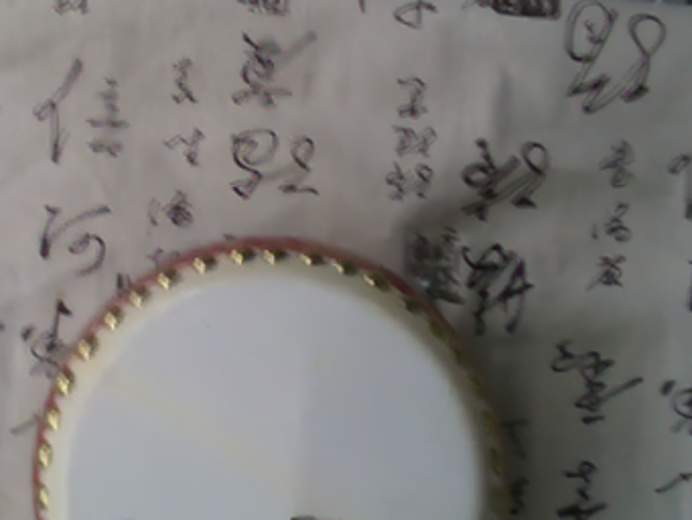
Question: distance from the spot at (690, 202) to the spot at (53, 41)?
A) 30.7 centimetres B) 114.5 centimetres C) 59.3 centimetres D) 15.9 centimetres
Answer: A

Question: Say which is more distant from the camera: the spot at (417, 449) or the spot at (136, 61).
A) the spot at (417, 449) B) the spot at (136, 61)
Answer: B

Question: How long would a straight line from the spot at (654, 269) to the spot at (597, 17) be?
A) 20.6 centimetres B) 11.8 centimetres C) 6.7 centimetres
Answer: B

